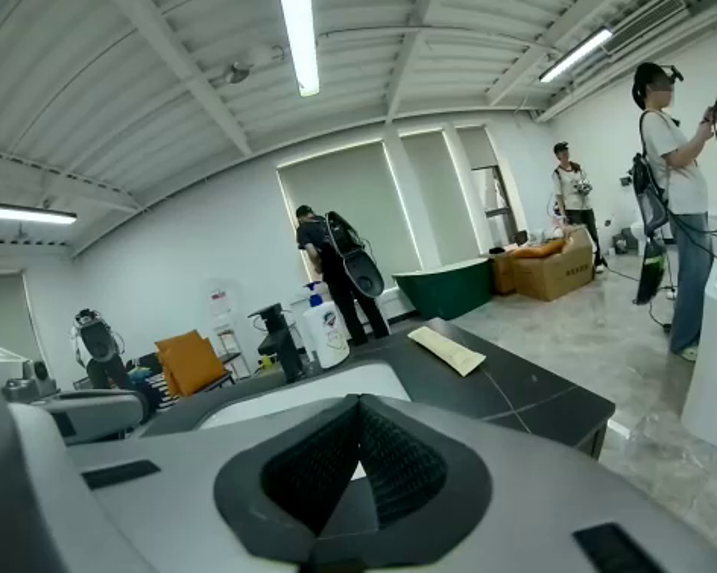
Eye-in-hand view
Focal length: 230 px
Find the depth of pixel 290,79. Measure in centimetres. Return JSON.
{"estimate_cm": 181.2}

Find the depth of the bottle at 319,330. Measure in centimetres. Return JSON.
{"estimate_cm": 51.6}

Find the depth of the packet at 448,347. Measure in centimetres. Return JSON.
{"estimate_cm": 42.4}

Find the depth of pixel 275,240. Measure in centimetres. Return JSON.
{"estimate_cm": 292.2}

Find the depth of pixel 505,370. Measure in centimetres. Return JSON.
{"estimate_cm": 31.2}

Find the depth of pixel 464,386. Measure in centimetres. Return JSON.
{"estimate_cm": 32.0}

